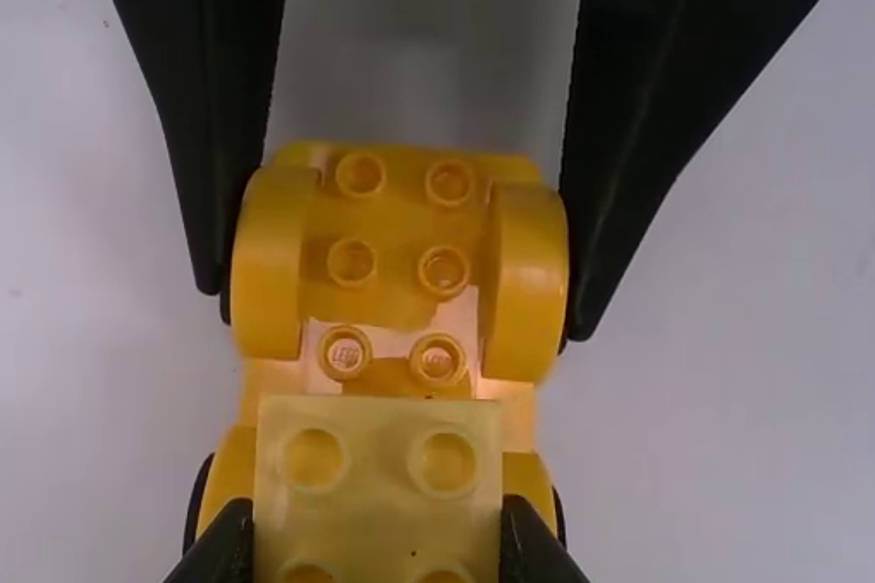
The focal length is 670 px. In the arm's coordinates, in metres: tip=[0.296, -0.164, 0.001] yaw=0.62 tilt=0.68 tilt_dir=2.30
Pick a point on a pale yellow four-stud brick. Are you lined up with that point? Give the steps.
Pale yellow four-stud brick: pixel (380, 461)
Spot straight below the gripper: (363, 539)
Gap right in the picture: about 0.003 m
Gap up in the picture: about 0.011 m
Picture right, in the arm's axes = (cos(yaw), sin(yaw)) = (cos(0.62), sin(0.62)) = (0.814, 0.581)
Picture up, in the arm's axes = (-sin(yaw), cos(yaw)) = (-0.581, 0.814)
Move = gap right * picture right + gap up * picture up = 0.003 * (0.814, 0.581) + 0.011 * (-0.581, 0.814) = (-0.004, 0.011) m
New position = tip + move = (0.296, -0.164) + (-0.004, 0.011) = (0.292, -0.153) m
Length of the move = sqrt((-0.004)^2 + 0.011^2) = 0.012 m
Lined up (within 0.02 m)? 0.012 < 0.02, so yes
